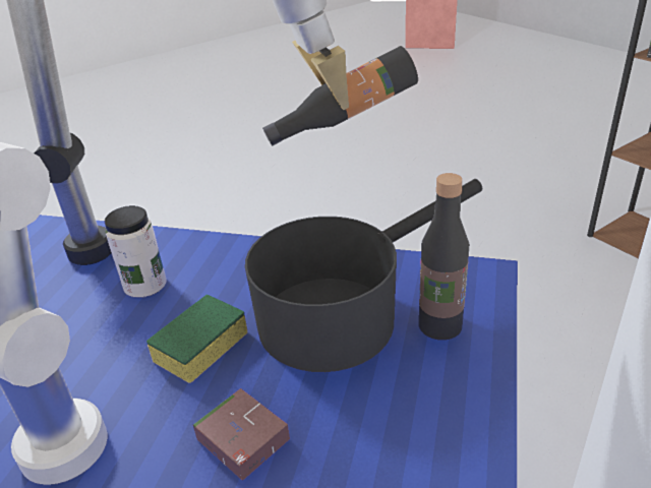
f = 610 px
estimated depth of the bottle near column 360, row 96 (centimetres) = 85.7
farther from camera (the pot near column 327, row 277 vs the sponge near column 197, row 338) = pot
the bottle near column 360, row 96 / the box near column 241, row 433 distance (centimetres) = 47.7
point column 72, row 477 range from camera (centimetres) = 67.5
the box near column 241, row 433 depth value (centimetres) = 68.3
